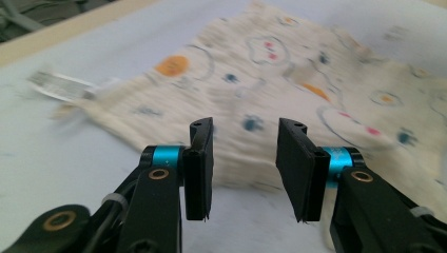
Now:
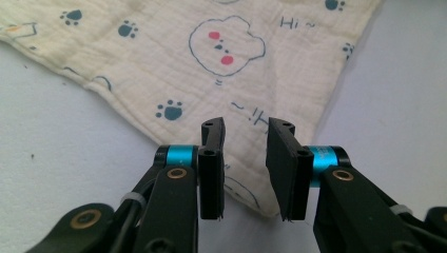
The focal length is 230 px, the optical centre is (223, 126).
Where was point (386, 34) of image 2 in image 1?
out of view
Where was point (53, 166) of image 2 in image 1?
out of view
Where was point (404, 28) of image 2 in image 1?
out of view
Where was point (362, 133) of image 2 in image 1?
out of view
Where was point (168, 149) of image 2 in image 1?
on the gripper
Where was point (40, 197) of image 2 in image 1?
out of view
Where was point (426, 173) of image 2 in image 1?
out of view
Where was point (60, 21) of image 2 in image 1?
hidden
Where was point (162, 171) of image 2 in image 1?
on the gripper
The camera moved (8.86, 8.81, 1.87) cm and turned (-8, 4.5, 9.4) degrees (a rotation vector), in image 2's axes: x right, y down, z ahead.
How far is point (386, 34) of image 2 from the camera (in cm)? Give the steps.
Match in image 1: out of view, so can't triangulate
Depth by eye ≈ 17.4 cm
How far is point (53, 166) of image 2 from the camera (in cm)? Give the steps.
Match in image 1: out of view, so can't triangulate
Depth by eye ≈ 11.7 cm
